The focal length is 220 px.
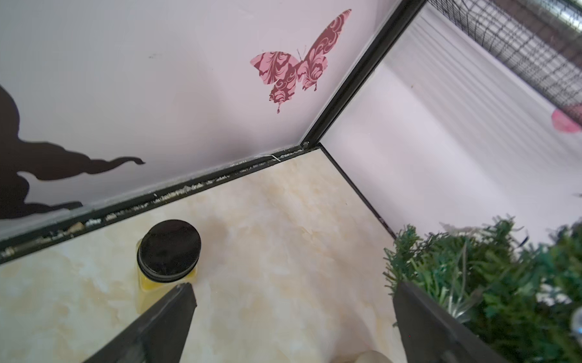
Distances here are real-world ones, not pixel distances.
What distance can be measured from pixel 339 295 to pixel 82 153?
37.1cm

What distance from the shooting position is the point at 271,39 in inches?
10.79

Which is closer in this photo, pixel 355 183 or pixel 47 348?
pixel 47 348

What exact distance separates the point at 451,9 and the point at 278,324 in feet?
1.701

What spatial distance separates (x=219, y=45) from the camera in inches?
9.21

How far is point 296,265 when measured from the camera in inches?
13.16

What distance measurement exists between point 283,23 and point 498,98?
0.373 metres

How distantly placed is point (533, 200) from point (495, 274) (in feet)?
1.200

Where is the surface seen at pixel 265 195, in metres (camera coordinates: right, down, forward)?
(-0.045, 0.023, 0.381)

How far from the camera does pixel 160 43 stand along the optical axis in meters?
0.195

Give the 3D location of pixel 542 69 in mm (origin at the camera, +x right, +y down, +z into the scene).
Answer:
(367, -154, 308)

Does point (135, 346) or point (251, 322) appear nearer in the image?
point (135, 346)

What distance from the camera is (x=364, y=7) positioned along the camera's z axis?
0.339 metres

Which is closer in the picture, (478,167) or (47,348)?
(47,348)

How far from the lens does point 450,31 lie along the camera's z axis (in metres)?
0.358

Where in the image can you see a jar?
(168, 250)

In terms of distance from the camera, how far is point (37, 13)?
13.7cm

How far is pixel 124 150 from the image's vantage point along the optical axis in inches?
10.11
